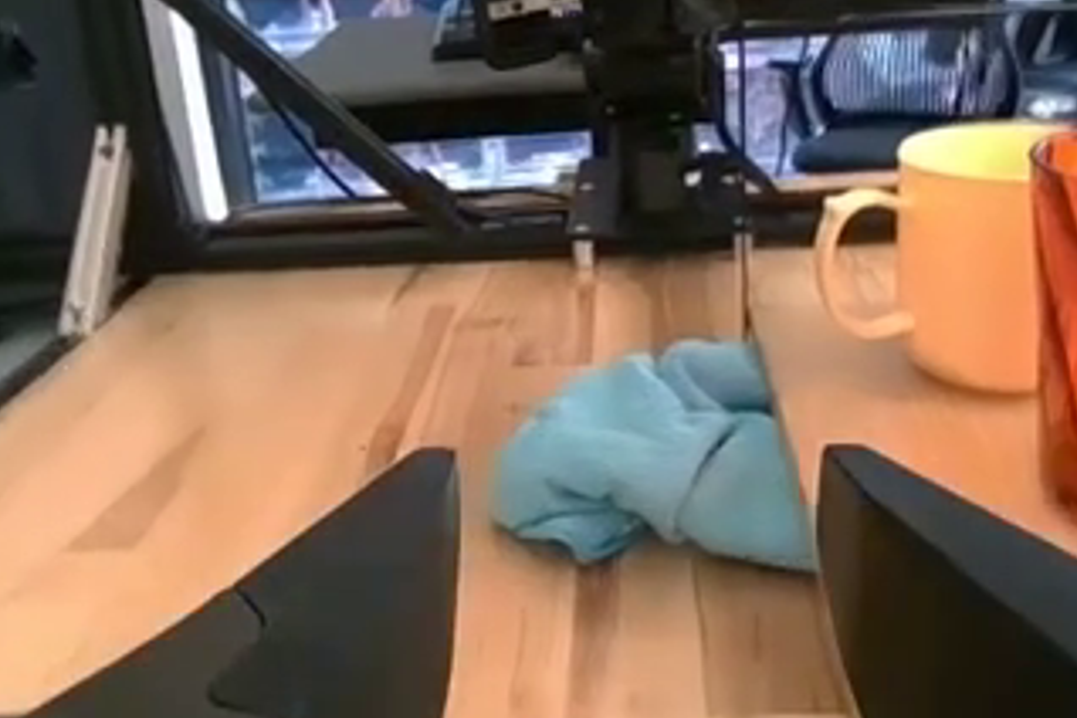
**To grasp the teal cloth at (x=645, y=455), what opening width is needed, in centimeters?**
Probably around 11.2 cm.

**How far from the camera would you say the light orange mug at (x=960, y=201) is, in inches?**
I'd estimate 16.5 in.

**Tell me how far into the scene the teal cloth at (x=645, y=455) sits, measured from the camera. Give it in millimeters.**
Estimated at 424 mm.

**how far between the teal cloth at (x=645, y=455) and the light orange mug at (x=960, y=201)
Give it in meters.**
The distance is about 0.155 m.

